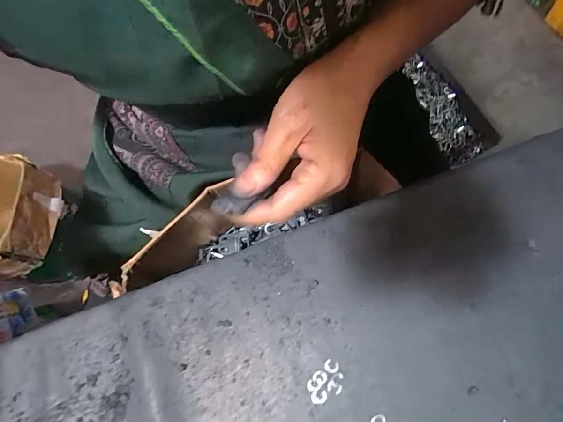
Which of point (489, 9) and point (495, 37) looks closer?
point (489, 9)

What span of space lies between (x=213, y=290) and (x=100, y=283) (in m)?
0.278

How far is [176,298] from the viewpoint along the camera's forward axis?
0.728ft

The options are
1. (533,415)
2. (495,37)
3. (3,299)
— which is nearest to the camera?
(533,415)

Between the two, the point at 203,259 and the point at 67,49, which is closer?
the point at 67,49

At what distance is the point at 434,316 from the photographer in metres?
0.194

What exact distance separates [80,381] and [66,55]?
0.655 ft

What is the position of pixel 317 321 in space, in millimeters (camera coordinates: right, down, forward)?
(23, 67, 204)

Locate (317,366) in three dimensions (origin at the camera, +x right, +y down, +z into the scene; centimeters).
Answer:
(2.2, 9.1, 19.6)

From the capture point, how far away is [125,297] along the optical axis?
0.230 m

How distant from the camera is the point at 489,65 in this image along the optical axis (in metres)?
1.120

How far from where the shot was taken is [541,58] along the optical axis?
40.50 inches

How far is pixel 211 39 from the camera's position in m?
0.193

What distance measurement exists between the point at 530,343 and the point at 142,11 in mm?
290

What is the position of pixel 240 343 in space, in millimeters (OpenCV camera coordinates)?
(-23, 80, 207)

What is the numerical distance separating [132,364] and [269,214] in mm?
119

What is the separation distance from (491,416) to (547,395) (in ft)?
0.112

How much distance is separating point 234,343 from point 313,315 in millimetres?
50

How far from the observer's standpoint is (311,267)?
8.51 inches

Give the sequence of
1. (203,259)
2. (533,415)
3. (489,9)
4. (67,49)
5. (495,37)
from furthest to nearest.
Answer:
(495,37) → (203,259) → (489,9) → (67,49) → (533,415)

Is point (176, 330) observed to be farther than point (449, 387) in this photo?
Yes

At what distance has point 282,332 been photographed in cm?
20.5

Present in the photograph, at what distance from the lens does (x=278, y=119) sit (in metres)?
0.211
